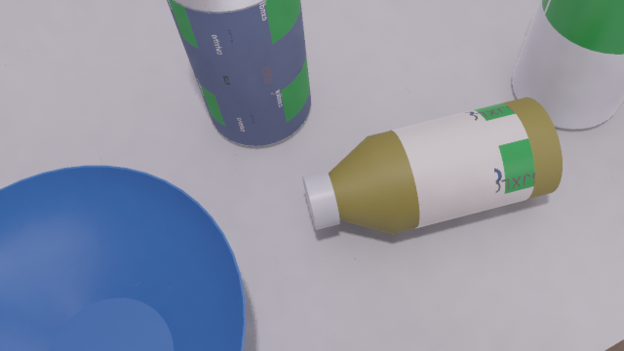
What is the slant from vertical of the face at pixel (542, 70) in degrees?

0 deg

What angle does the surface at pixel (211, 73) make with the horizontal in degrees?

90 deg

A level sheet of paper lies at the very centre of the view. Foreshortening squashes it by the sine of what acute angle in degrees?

61 deg

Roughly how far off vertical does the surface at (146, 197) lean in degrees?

25 deg

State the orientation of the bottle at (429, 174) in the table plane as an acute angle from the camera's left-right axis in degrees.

14 deg

